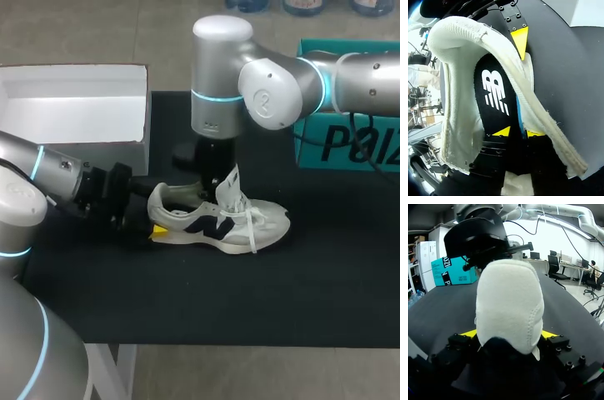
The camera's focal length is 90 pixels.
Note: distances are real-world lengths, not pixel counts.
Q1. Pixel (562, 79) is how far from pixel (572, 79)?
A1. around 1.6 centimetres

Q2. distance from camera to pixel (562, 79)?
A2. around 10.1 centimetres

Q3. Camera-to-pixel (592, 108) range?
A3. around 8.1 centimetres

Q4. What depth does the camera see pixel (535, 26) at?
A4. around 10.9 centimetres

Q5. Which is farther away in this picture, pixel (581, 54) or pixel (535, 26)?
A5. pixel (535, 26)

Q6. Can you measure pixel (543, 117) to pixel (535, 26)?
A6. around 15.2 centimetres

Q7. Please report the distance between the lens and pixel (572, 79).
A7. around 9.5 centimetres

